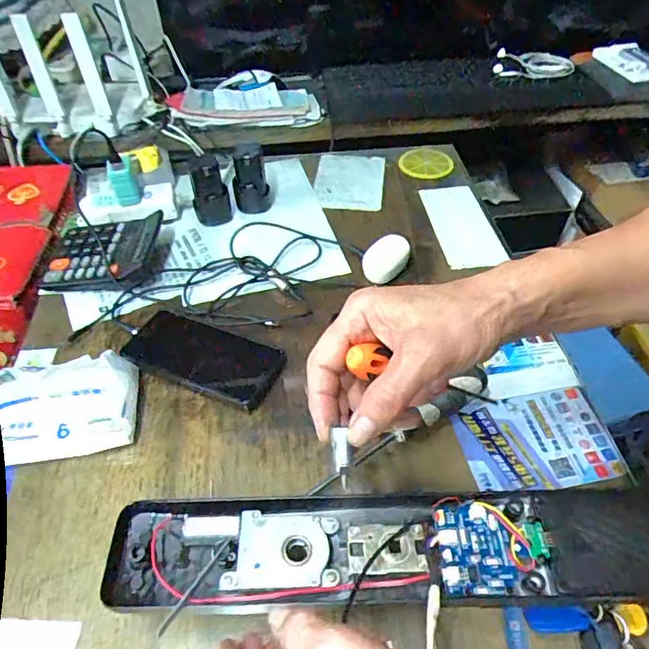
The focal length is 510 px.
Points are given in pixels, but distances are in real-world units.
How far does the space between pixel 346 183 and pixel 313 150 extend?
106 millimetres

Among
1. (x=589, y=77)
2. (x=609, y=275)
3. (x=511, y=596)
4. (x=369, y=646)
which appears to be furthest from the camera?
(x=589, y=77)

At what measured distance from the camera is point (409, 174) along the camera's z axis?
80.4 centimetres

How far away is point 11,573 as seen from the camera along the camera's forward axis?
0.426 meters

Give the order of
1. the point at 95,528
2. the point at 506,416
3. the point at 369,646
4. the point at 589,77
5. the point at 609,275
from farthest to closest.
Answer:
the point at 589,77, the point at 506,416, the point at 95,528, the point at 609,275, the point at 369,646

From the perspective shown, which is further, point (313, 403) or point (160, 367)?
point (160, 367)

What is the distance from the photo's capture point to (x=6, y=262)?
0.663 m

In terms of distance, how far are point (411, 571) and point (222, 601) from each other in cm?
12.6

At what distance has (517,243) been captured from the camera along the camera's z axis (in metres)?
1.099

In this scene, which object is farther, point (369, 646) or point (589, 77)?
point (589, 77)

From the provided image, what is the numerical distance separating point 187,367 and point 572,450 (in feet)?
1.263

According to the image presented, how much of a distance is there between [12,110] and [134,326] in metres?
0.520

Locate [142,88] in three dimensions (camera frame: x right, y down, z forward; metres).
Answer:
(-0.303, -0.394, 0.859)

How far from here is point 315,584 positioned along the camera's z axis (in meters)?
0.343

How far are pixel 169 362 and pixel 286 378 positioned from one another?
12.7cm

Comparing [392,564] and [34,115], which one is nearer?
[392,564]

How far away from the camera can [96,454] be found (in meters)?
0.490

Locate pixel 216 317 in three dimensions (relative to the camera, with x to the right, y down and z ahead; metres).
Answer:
(-0.125, -0.008, 0.593)

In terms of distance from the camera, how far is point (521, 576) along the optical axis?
0.345 m

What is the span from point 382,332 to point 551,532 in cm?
19.5

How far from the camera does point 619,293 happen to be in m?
0.303

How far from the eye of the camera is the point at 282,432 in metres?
0.493

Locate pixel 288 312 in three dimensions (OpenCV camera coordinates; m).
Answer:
(-0.042, -0.014, 0.596)
